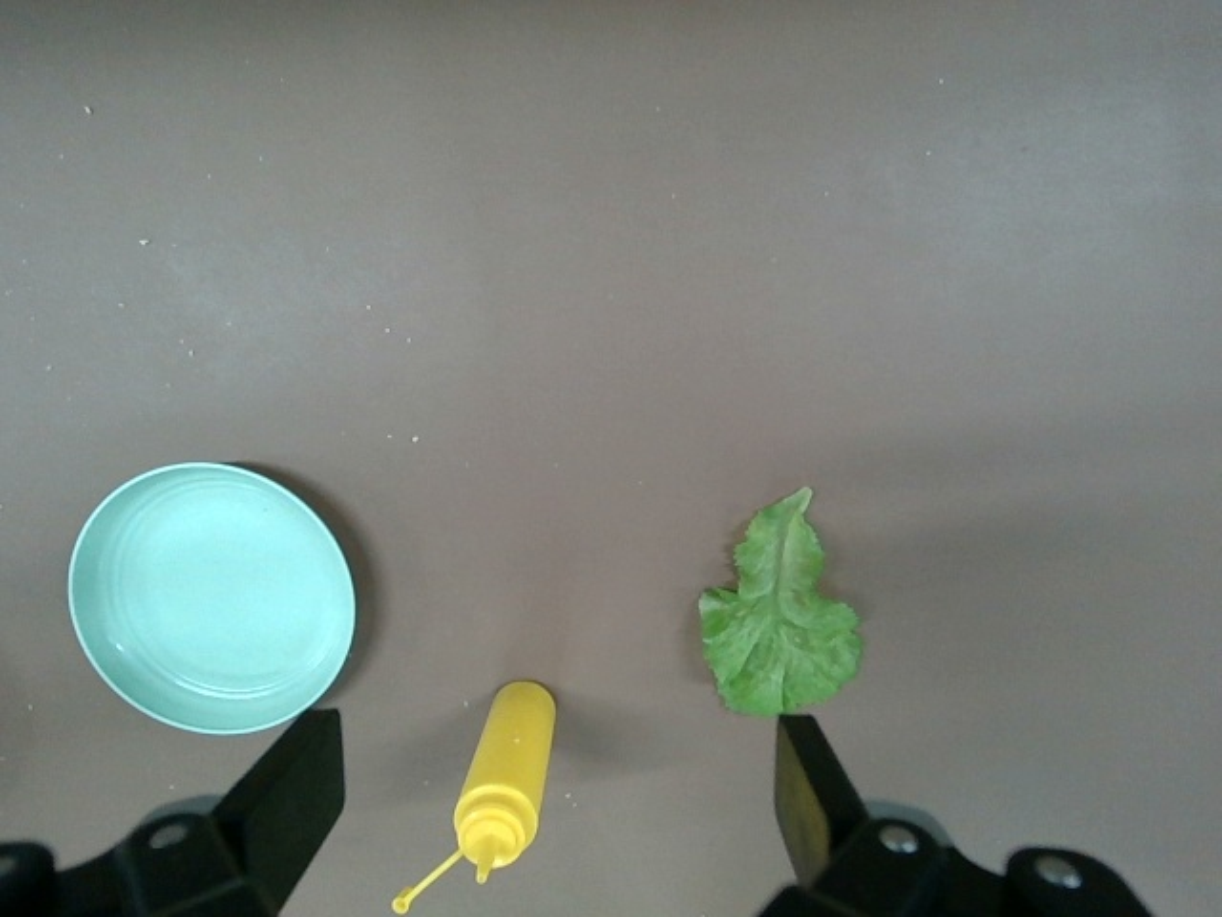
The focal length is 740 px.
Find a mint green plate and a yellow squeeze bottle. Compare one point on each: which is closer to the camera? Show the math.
Mint green plate: at (210, 583), depth ≈ 53.0 cm
Yellow squeeze bottle: at (499, 807), depth ≈ 40.9 cm
Compare the depths: 40.9 < 53.0
Closer: yellow squeeze bottle
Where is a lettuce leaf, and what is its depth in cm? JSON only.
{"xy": [783, 644], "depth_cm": 53.6}
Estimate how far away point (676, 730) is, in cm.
55.8
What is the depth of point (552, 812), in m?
0.569
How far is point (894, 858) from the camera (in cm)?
10.0
